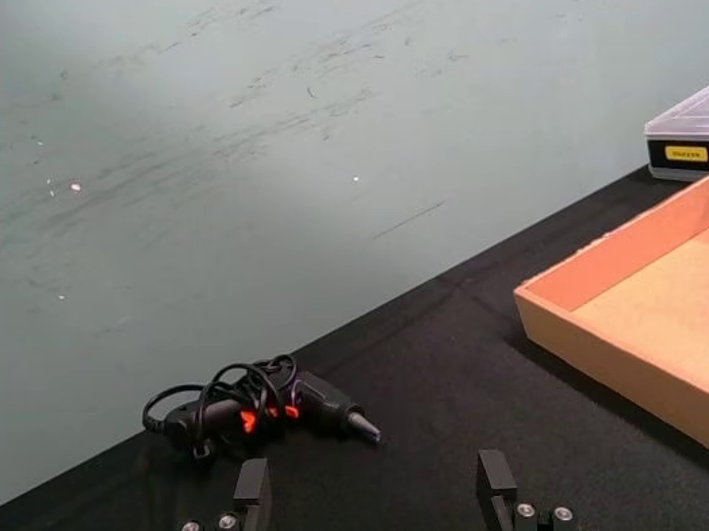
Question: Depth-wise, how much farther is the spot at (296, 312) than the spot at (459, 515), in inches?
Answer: 19.1

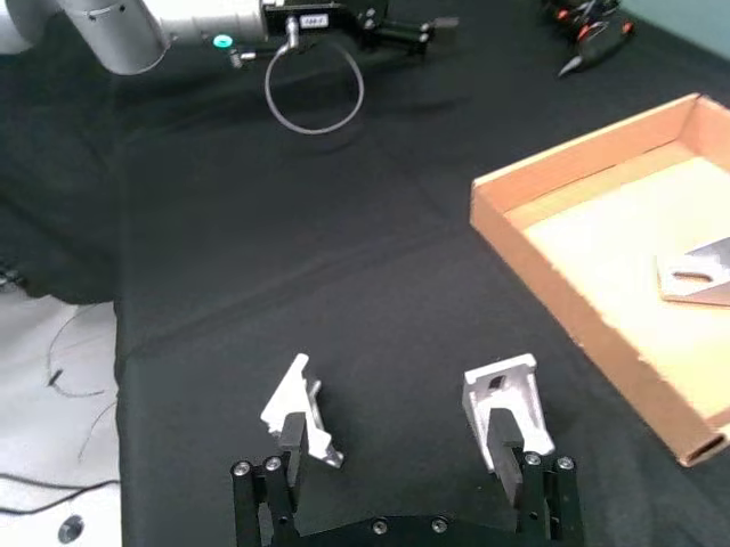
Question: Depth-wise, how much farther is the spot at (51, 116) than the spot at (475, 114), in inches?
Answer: 17.2

